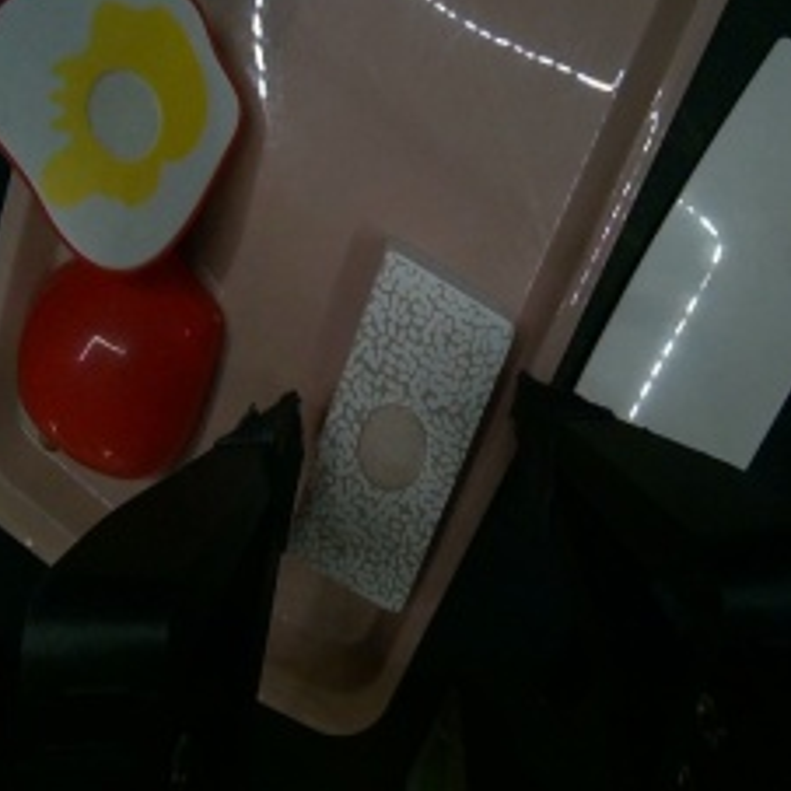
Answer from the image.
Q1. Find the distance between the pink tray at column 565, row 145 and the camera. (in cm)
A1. about 16.2 centimeters

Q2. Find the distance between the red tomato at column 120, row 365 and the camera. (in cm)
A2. about 15.5 centimeters

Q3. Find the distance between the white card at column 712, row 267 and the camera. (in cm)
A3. about 16.4 centimeters

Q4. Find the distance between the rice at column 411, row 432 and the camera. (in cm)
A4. about 15.7 centimeters

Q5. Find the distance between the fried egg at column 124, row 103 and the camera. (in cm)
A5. about 14.5 centimeters

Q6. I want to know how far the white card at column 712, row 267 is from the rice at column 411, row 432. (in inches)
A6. about 3.9 inches

